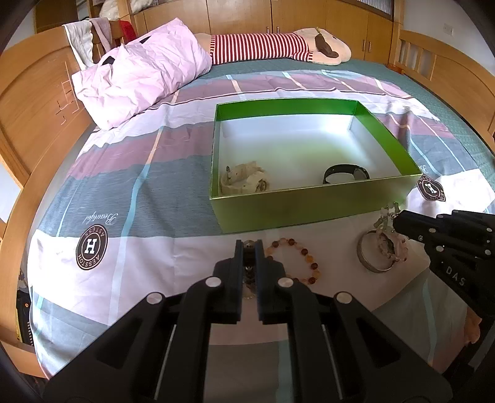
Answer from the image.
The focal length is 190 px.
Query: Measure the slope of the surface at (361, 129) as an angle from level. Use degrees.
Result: 88
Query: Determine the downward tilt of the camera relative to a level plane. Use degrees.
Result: 54
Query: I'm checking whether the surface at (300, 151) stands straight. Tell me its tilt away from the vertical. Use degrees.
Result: 89
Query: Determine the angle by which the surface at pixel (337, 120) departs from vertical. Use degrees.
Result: 4
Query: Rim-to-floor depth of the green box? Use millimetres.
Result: 69
